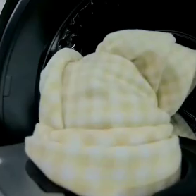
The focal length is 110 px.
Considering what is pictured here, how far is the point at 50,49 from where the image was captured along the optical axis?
265 millimetres

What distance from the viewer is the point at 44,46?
0.249m

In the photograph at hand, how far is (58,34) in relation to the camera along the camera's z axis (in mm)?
263

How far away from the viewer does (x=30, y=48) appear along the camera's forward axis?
225 millimetres

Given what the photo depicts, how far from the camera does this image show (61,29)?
0.260 m

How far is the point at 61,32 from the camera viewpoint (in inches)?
10.42

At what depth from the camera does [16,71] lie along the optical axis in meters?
0.214

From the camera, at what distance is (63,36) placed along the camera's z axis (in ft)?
0.887
